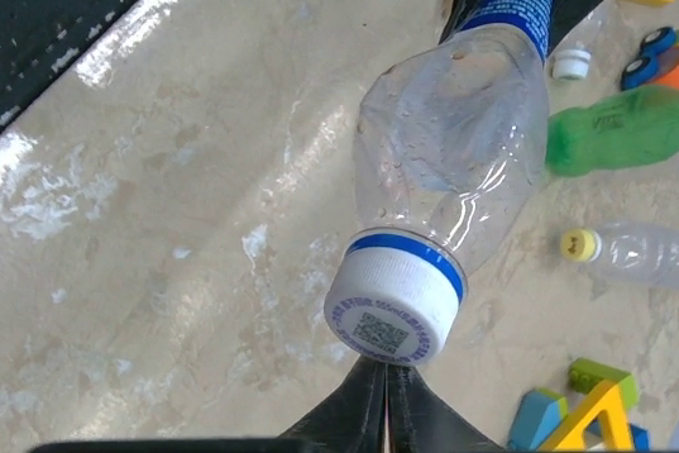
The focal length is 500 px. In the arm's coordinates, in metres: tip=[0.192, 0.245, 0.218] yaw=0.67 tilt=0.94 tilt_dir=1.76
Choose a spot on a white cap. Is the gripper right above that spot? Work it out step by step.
White cap: at (570, 66)
Where the gripper would land: (219, 305)
Error right in the picture ≈ 0.306 m
Error up in the picture ≈ 0.203 m
Picture right, in the arm's axes = (cos(yaw), sin(yaw)) = (cos(0.67), sin(0.67)) = (0.784, 0.621)
Picture up, in the arm's axes = (-sin(yaw), cos(yaw)) = (-0.621, 0.784)
Move = error right × picture right + error up × picture up = 0.306 × (0.784, 0.621) + 0.203 × (-0.621, 0.784) = (0.114, 0.349) m
Target = tip + move = (0.192, 0.245) + (0.114, 0.349) = (0.306, 0.594) m
Distance to move = √(0.114² + 0.349²) = 0.367 m
Lined up (within 0.02 m)? 0.367 ≥ 0.02, so no
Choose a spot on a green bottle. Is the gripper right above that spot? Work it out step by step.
Green bottle: at (637, 127)
Where the gripper would land: (219, 305)
Error right in the picture ≈ 0.288 m
Error up in the picture ≈ 0.129 m
Picture right, in the arm's axes = (cos(yaw), sin(yaw)) = (cos(0.67), sin(0.67)) = (0.784, 0.621)
Picture up, in the arm's axes = (-sin(yaw), cos(yaw)) = (-0.621, 0.784)
Move = error right × picture right + error up × picture up = 0.288 × (0.784, 0.621) + 0.129 × (-0.621, 0.784) = (0.146, 0.280) m
Target = tip + move = (0.192, 0.245) + (0.146, 0.280) = (0.338, 0.525) m
Distance to move = √(0.146² + 0.280²) = 0.316 m
Lined up (within 0.02 m)? 0.316 ≥ 0.02, so no
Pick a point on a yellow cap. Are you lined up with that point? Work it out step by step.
Yellow cap: at (578, 243)
Where the gripper would land: (219, 305)
Error right in the picture ≈ 0.307 m
Error up in the picture ≈ 0.043 m
Picture right, in the arm's axes = (cos(yaw), sin(yaw)) = (cos(0.67), sin(0.67)) = (0.784, 0.621)
Picture up, in the arm's axes = (-sin(yaw), cos(yaw)) = (-0.621, 0.784)
Move = error right × picture right + error up × picture up = 0.307 × (0.784, 0.621) + 0.043 × (-0.621, 0.784) = (0.214, 0.224) m
Target = tip + move = (0.192, 0.245) + (0.214, 0.224) = (0.406, 0.469) m
Distance to move = √(0.214² + 0.224²) = 0.310 m
Lined up (within 0.02 m)? 0.310 ≥ 0.02, so no
